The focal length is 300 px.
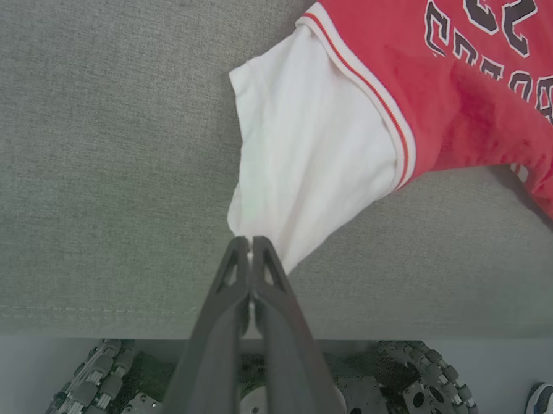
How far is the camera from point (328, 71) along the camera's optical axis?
0.150 metres

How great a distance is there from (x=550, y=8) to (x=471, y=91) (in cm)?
19.6

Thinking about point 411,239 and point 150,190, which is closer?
point 150,190

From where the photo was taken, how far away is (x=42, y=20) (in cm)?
13.7

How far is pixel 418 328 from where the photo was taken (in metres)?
0.257

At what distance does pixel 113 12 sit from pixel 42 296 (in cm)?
15.7

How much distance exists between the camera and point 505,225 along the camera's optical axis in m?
0.268

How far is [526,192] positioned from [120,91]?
32.2 cm

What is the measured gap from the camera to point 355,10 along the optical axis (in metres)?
0.170

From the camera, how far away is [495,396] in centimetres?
82.7

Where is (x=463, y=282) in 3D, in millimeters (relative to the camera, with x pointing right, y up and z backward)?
(156, -64, -263)

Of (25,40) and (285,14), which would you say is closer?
(25,40)

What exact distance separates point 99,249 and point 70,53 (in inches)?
4.09

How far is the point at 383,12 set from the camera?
0.186m

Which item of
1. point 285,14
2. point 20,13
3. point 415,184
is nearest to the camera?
point 20,13

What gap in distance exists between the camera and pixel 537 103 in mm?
255

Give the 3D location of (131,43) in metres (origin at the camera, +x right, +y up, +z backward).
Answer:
(-0.076, 0.087, -0.151)

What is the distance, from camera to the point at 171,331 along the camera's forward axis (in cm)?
18.5

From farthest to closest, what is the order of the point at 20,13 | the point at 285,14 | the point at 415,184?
1. the point at 415,184
2. the point at 285,14
3. the point at 20,13

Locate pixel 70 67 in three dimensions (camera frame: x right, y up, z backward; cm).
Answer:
(-10.5, 7.1, -14.2)

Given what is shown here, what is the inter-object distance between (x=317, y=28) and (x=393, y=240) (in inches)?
6.07

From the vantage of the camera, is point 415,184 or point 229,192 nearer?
point 229,192

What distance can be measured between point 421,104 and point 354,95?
0.040 meters
